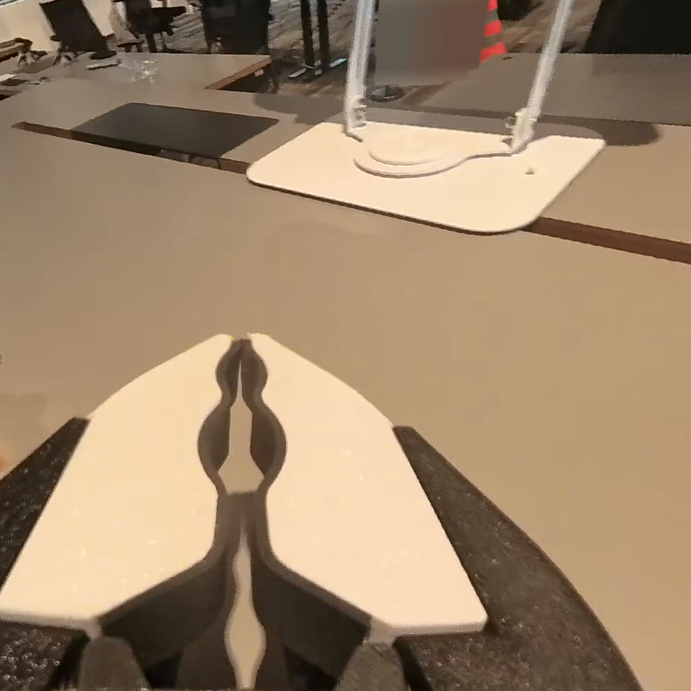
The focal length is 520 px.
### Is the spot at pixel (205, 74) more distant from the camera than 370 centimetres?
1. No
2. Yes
1.

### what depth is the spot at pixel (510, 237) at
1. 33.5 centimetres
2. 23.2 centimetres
1.

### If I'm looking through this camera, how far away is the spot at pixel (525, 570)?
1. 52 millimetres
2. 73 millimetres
2.

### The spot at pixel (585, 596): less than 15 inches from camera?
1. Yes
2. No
1.

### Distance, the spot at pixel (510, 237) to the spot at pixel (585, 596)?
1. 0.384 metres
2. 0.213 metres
2.

